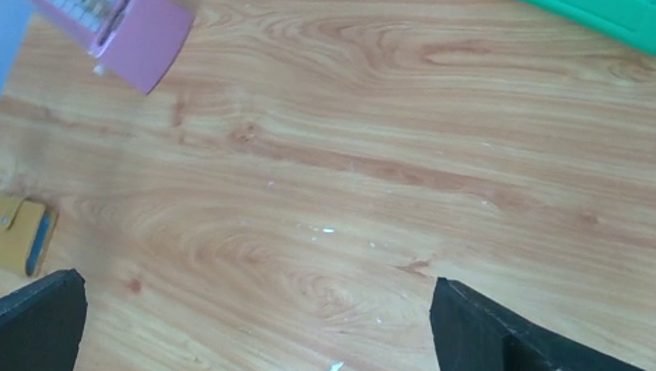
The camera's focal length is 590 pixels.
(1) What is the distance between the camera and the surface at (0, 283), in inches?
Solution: The camera is 24.2 in from the surface at (0, 283).
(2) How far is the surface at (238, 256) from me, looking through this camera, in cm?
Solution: The depth is 47.8 cm.
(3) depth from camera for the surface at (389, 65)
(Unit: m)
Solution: That's 0.466 m.
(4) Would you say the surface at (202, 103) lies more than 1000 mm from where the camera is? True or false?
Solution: false
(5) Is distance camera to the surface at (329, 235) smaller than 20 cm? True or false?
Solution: false
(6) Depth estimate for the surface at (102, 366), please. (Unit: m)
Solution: It's about 0.512 m away.
